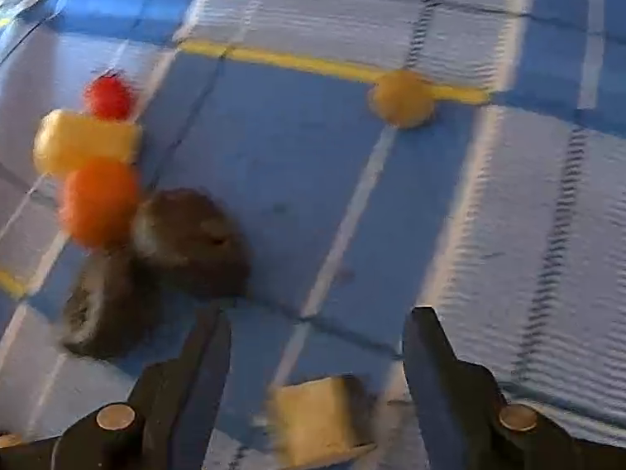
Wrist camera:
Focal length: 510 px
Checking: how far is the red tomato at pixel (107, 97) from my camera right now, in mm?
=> 241 millimeters
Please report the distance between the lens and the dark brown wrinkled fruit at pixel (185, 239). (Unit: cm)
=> 16.9 centimeters
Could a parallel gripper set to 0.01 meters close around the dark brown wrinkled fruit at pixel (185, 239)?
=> Nope
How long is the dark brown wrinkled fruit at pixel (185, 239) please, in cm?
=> 4.7 centimeters
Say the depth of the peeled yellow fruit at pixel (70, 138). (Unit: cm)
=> 20.8 centimeters
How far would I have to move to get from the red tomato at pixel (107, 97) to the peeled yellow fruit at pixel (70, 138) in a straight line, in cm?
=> 4.1 centimeters
